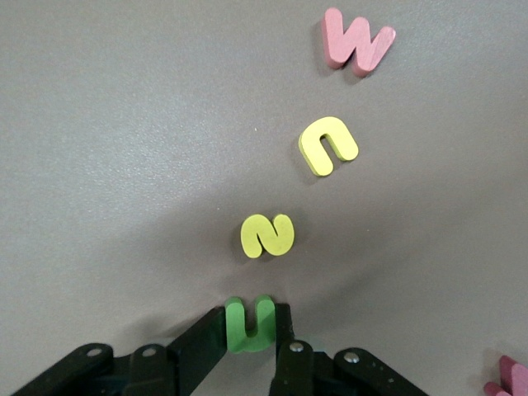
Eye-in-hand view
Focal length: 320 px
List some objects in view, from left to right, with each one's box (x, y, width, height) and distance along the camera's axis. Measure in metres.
- yellow letter u: [299, 116, 60, 61]; 0.149 m
- pink letter w: [322, 8, 74, 70]; 0.148 m

